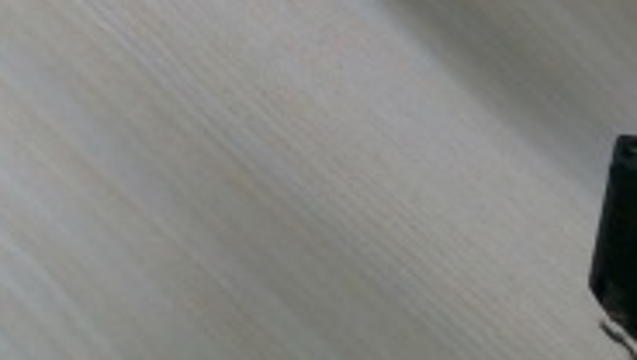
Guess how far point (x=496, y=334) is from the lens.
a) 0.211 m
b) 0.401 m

a

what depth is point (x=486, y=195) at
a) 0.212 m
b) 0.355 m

a

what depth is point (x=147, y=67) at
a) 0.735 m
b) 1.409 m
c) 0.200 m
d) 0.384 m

c

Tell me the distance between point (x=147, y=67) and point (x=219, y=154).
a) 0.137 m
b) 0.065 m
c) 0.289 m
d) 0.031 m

d

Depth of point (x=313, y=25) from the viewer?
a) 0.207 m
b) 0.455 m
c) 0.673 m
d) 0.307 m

a

